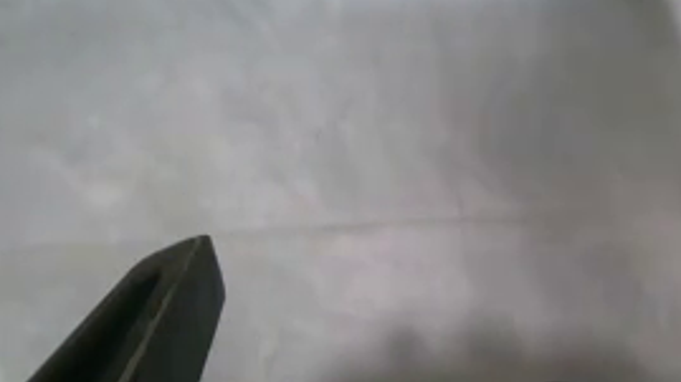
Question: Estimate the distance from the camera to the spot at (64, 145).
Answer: 828 mm.

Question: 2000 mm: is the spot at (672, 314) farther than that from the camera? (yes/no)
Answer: no

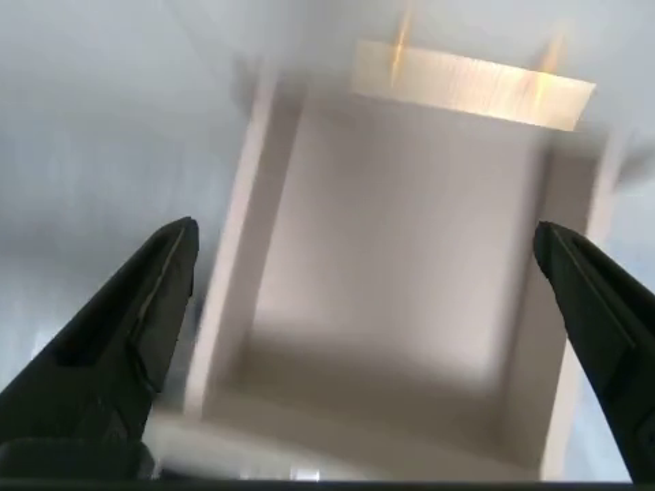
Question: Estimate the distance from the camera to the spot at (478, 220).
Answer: 557 mm.

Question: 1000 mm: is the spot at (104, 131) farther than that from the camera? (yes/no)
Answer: no

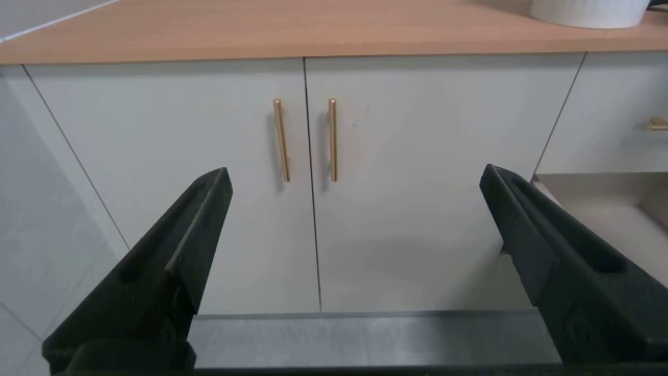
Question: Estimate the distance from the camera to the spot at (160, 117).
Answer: 527 mm.

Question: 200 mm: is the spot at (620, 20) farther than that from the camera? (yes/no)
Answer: yes

